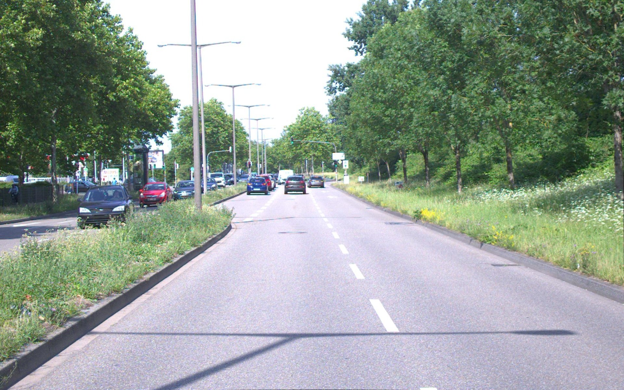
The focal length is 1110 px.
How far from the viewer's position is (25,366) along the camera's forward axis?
8321mm

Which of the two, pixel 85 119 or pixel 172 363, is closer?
pixel 172 363

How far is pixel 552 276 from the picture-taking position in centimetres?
1801

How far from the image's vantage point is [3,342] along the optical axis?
817cm

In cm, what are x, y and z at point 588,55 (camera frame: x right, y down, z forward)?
(664, -320, 2656)

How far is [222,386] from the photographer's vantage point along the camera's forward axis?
27.2ft

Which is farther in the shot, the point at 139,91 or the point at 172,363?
the point at 139,91

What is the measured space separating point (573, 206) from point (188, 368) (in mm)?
24126

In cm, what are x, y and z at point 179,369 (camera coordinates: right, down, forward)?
(-106, 144, 905)

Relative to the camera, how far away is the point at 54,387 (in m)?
8.26

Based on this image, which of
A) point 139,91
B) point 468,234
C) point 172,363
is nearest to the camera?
point 172,363

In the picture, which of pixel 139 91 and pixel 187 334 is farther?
pixel 139 91

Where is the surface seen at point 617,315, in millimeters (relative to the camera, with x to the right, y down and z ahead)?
(3523, 1415, 12734)

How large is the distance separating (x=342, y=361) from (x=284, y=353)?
28.5 inches

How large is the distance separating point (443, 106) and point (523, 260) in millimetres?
24900

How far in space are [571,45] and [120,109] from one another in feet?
155

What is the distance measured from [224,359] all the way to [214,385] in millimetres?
1303

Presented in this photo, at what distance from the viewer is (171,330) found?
447 inches

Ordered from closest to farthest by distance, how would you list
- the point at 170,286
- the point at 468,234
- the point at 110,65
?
the point at 170,286, the point at 468,234, the point at 110,65

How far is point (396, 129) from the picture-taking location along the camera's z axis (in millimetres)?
72725

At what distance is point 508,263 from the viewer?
813 inches

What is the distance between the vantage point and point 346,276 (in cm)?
1775

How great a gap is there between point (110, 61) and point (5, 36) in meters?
7.09
